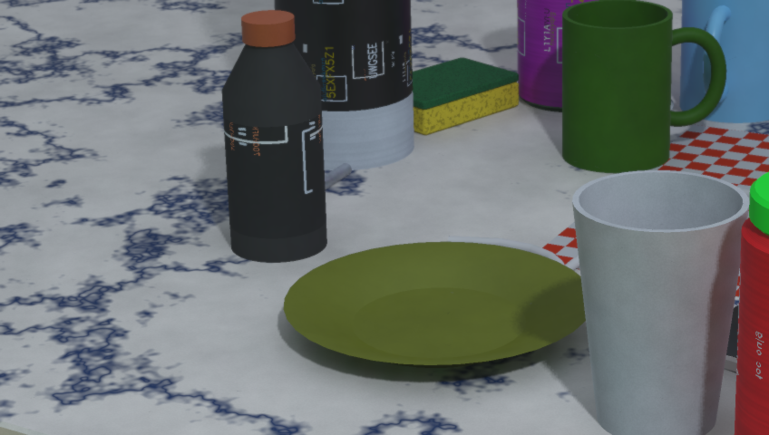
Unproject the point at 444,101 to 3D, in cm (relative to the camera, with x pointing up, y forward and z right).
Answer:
(7.8, 140.1, 4.1)

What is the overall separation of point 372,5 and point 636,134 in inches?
7.27

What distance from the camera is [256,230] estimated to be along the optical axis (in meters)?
1.19

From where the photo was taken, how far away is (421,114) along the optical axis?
4.575 ft

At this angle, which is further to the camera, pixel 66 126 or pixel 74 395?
pixel 66 126

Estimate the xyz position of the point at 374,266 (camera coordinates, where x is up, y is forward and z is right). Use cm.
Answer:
(-2.7, 115.3, -0.5)

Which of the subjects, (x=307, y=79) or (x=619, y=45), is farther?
(x=619, y=45)

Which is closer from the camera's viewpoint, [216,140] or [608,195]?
[608,195]

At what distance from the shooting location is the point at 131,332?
1.11 m

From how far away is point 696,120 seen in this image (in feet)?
4.41

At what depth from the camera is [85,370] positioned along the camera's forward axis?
1.07 meters

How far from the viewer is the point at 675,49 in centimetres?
157.1

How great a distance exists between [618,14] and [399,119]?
0.16m

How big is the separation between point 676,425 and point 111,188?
483mm

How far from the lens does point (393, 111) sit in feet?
4.39

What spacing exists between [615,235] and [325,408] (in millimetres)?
181

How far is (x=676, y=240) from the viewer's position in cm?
92.4

